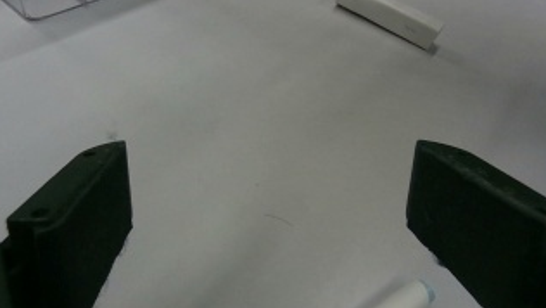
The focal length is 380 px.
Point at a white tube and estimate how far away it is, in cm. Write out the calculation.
Pixel: (391, 14)
Edges: (382, 27), (395, 1)
Apparent size = sqrt((395 - 382)**2 + (27 - 1)**2) = 29 px
Physical size ~ 2.3 cm
Depth = focal length * physical size / apparent size = 380 * 2.3 / 29 = 30.1 cm
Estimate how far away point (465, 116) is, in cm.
25.5
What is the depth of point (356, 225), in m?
0.184
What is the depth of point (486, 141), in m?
0.241
